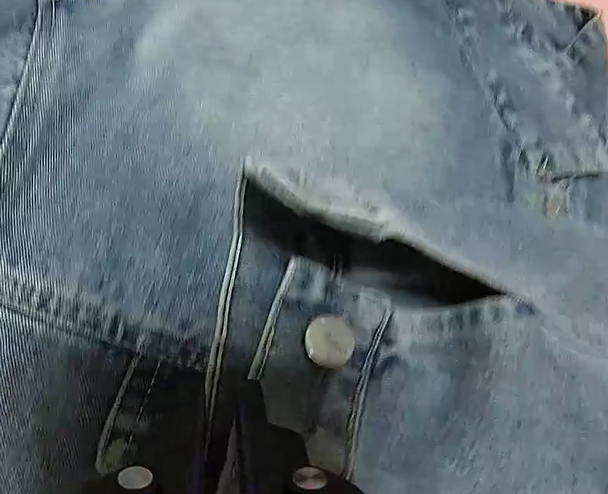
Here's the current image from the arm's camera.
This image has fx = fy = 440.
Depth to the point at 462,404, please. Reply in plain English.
It's roughly 0.132 m from the lens.
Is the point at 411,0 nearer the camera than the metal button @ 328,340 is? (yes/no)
no
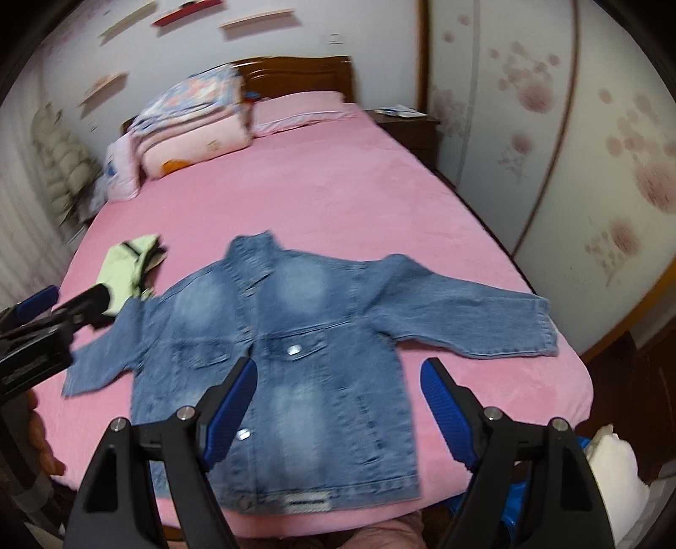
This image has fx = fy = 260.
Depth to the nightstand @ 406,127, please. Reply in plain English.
It's roughly 1.414 m from the lens.
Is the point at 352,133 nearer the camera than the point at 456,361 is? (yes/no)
no
